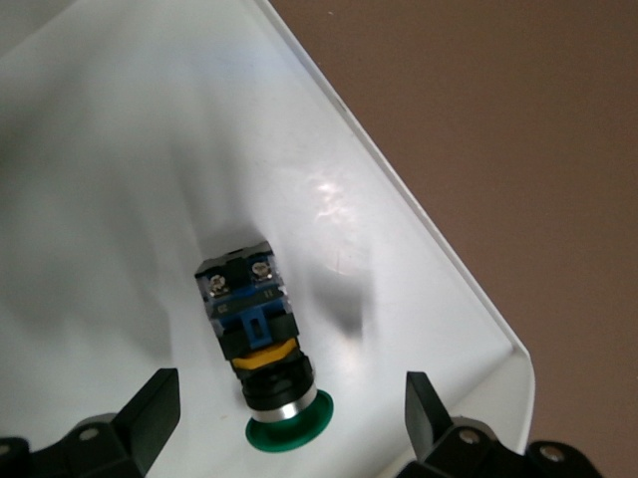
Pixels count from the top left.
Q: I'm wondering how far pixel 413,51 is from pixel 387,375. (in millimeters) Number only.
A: 198
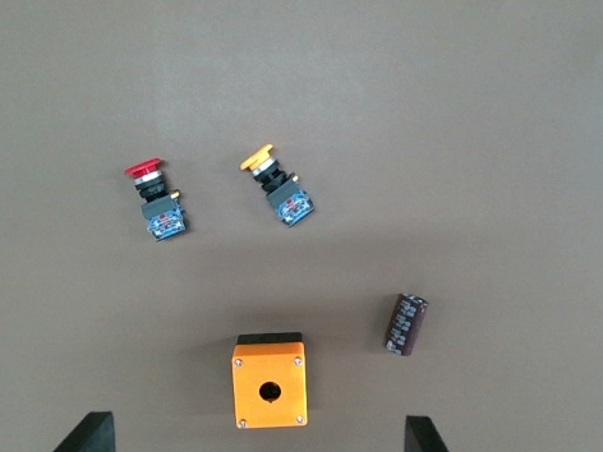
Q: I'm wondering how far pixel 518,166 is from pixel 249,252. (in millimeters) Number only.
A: 298
